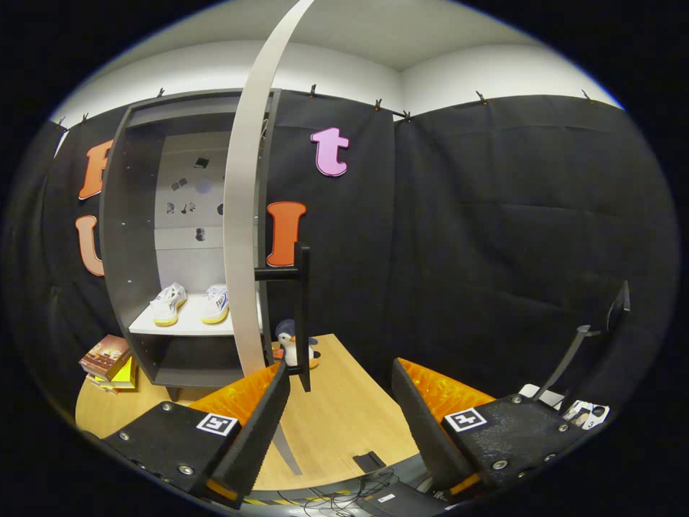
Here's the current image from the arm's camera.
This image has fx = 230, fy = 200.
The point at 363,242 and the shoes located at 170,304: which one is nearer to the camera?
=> shoes located at 170,304
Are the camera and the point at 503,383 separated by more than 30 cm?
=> Yes
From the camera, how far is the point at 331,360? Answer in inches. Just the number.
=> 30.7
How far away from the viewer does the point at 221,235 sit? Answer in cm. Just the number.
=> 64.7
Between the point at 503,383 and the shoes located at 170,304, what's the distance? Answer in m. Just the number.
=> 1.156
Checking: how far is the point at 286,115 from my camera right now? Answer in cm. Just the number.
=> 86.5
